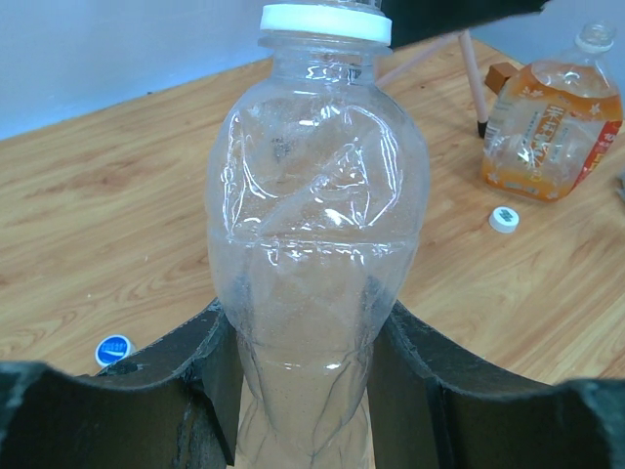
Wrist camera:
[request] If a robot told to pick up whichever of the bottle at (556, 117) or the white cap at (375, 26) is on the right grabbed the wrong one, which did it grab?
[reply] The white cap
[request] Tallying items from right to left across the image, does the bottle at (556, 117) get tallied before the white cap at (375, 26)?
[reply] Yes
